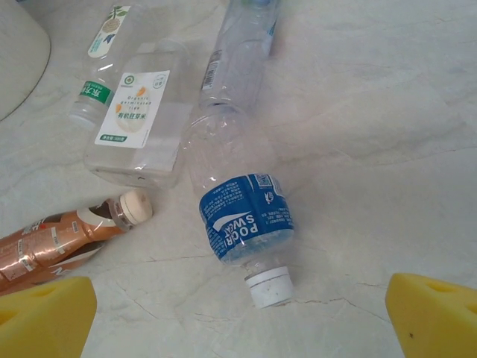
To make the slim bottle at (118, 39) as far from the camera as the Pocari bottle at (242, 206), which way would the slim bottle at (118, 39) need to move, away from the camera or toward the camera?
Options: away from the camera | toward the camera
toward the camera
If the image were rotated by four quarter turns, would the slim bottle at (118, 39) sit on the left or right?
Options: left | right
left
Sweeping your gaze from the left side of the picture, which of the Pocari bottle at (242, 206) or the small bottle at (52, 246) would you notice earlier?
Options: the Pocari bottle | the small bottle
the small bottle
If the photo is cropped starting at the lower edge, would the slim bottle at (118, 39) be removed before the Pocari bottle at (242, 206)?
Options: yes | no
no
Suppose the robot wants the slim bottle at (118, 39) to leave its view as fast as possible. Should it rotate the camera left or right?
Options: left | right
right
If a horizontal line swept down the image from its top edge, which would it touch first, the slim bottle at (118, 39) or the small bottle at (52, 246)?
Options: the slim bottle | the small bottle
the slim bottle
